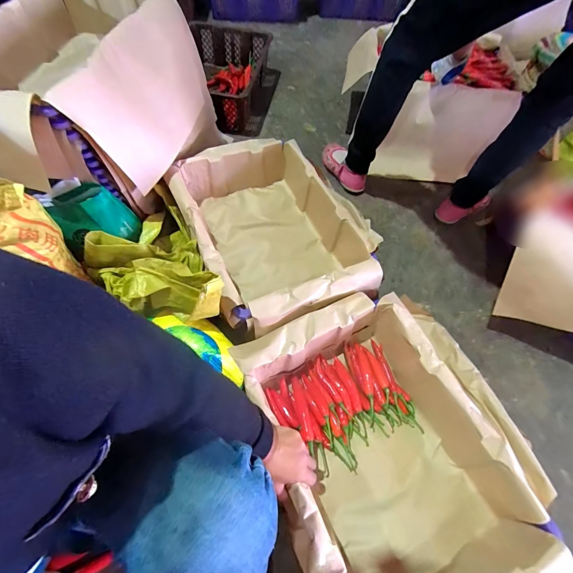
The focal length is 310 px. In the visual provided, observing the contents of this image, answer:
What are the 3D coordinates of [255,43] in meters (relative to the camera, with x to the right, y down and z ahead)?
(-0.134, -1.064, 1.345)

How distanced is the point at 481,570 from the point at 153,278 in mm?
726

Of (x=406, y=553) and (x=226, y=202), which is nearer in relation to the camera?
(x=406, y=553)

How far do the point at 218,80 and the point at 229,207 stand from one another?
2.403ft

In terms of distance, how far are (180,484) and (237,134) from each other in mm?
1203

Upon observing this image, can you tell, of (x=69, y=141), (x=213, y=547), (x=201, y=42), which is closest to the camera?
(x=213, y=547)

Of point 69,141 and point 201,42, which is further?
point 201,42

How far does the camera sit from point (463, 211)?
971 mm

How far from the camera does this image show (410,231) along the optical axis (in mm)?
950

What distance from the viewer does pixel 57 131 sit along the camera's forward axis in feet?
1.929

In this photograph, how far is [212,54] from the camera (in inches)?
56.07

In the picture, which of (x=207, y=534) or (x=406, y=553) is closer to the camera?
(x=207, y=534)

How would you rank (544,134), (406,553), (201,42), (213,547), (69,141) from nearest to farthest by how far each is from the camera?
(213,547) < (406,553) < (69,141) < (544,134) < (201,42)

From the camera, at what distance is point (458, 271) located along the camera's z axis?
0.891 m

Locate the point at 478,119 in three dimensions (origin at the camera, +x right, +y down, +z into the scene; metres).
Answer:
(0.616, -0.537, 0.987)

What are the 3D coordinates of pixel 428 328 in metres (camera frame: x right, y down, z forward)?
(0.343, 0.101, 0.741)

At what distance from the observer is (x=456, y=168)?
41.16 inches

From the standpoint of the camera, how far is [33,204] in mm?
566

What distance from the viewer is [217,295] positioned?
56.1cm

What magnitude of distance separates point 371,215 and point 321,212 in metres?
0.212

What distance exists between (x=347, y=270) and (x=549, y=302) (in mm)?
441

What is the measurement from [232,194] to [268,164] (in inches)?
5.43

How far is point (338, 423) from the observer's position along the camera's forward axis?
1.995 ft
